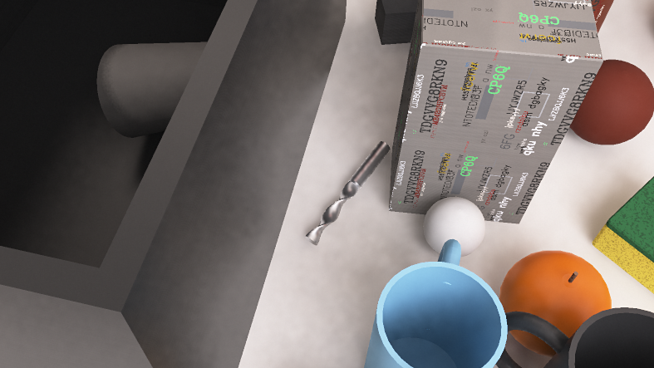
In this image, the depth of the ball at <615, 105> is roughly 47.9 cm.
A string stretched from the block at <396, 13> to the ball at <615, 105> would measure 19.5 cm.
From the mug at <435, 330> to the surface at <425, 167> it is 10.7 cm.
